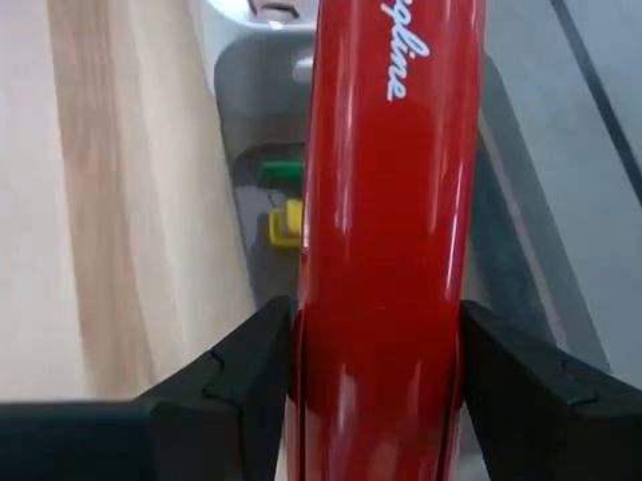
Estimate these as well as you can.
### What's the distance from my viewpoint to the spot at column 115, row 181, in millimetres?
234mm

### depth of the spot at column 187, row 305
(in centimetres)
22cm

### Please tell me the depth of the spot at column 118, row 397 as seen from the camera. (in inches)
8in

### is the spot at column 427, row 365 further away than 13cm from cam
No

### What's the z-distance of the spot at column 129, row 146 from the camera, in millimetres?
242mm

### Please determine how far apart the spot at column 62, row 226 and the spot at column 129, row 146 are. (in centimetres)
6cm

